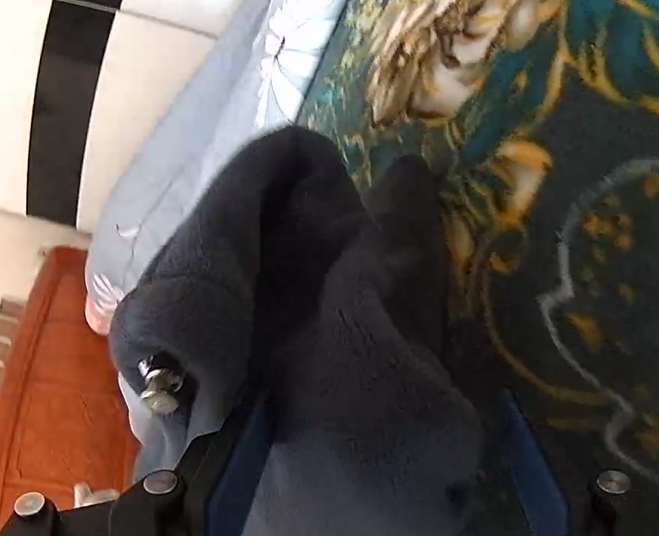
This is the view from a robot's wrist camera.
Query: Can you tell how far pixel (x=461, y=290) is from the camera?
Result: 162 mm
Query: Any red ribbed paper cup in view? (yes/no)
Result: no
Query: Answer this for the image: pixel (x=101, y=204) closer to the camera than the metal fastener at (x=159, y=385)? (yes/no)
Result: no
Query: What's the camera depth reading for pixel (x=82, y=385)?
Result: 1363 mm
